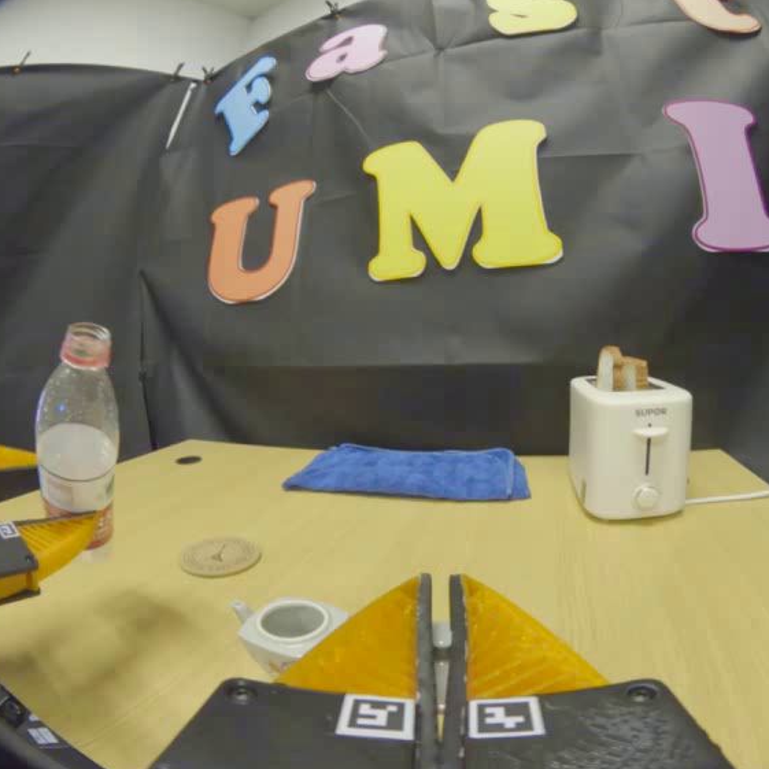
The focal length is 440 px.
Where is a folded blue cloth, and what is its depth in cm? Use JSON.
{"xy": [410, 470], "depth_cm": 63.8}
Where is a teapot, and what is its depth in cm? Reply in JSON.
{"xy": [294, 628], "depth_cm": 22.6}
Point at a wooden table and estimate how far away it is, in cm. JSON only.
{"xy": [664, 596], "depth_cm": 29.5}
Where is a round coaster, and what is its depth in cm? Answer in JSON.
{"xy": [221, 557], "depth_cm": 38.9}
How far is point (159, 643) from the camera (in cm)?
23.1
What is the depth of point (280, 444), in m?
0.886
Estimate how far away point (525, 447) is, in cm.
72.4
